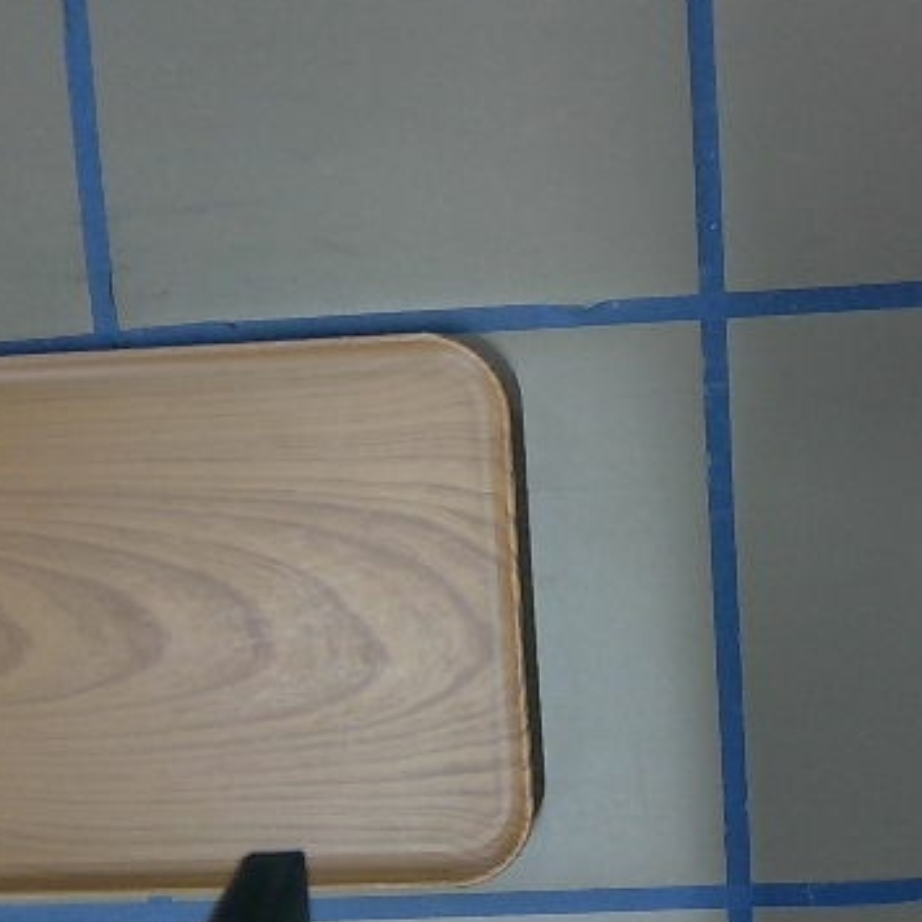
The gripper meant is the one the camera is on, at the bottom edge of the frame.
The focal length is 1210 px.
Can you tell me the distance from the gripper's fingers to the tray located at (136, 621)?
a. 39.0 centimeters b. 58.3 centimeters c. 129.8 centimeters d. 87.0 centimeters
-> a. 39.0 centimeters
